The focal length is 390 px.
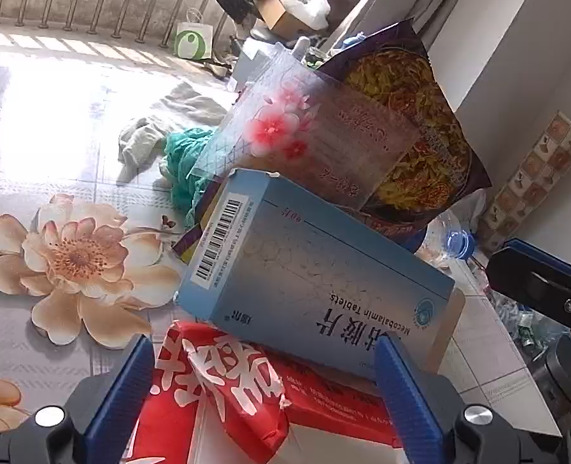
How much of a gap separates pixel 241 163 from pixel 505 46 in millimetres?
1454

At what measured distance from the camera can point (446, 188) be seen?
0.30 metres

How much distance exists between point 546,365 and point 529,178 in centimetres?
79.2

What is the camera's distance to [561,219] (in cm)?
147.7

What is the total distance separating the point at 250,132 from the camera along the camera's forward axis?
0.19m

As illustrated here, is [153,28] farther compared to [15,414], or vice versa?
[153,28]

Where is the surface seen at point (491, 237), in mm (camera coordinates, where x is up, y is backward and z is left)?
(-18, -1623, -944)

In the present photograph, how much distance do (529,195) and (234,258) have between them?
1.71 m

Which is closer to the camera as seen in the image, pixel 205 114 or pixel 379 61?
pixel 379 61

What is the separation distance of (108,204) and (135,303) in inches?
3.43

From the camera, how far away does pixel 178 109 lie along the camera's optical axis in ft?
1.30

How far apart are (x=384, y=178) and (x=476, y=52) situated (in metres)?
1.34

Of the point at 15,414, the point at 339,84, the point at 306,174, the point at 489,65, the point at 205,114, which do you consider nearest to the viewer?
the point at 15,414

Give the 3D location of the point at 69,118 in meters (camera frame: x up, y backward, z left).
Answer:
(0.108, -0.313, 0.199)

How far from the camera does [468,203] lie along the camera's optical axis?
1569 mm

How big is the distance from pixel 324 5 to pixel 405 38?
1.48 metres

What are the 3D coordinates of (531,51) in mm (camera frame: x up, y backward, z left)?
(734, -1234, -1002)

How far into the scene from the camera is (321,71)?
20.3cm

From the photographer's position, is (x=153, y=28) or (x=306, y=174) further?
(x=153, y=28)

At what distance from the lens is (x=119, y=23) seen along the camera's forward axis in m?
1.89

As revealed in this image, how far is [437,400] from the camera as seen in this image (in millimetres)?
82

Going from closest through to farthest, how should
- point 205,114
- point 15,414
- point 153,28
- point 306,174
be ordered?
1. point 15,414
2. point 306,174
3. point 205,114
4. point 153,28

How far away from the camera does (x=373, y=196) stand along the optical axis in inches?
11.01
